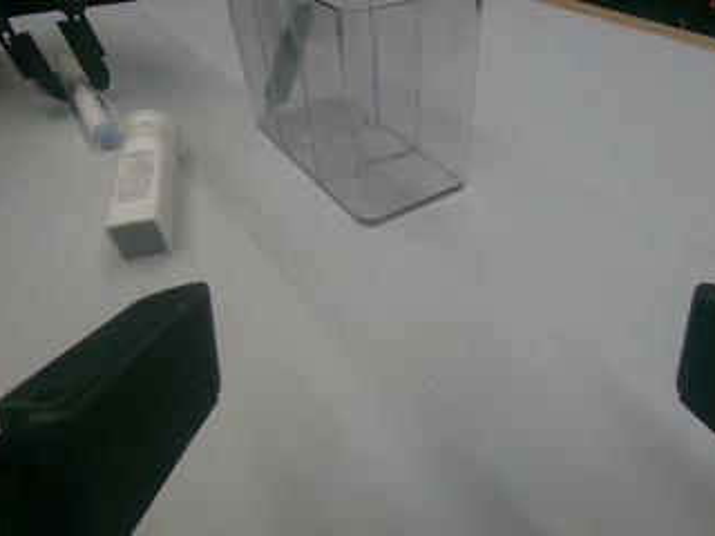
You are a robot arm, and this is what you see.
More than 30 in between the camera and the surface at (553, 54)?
No.

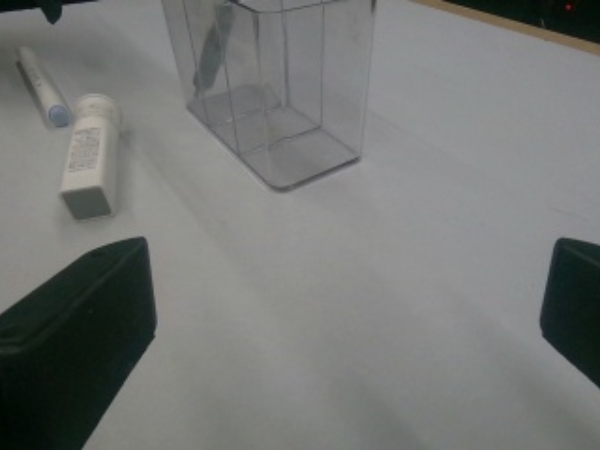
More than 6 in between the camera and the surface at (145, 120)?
Yes.

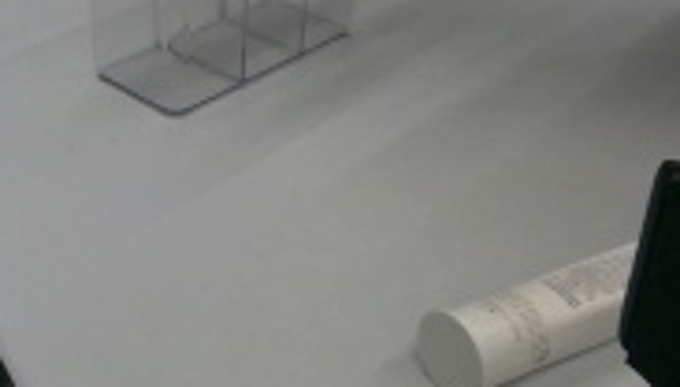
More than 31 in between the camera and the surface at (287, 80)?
No.

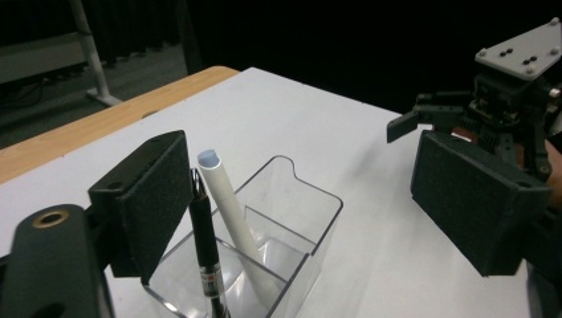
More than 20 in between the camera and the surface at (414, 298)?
No.

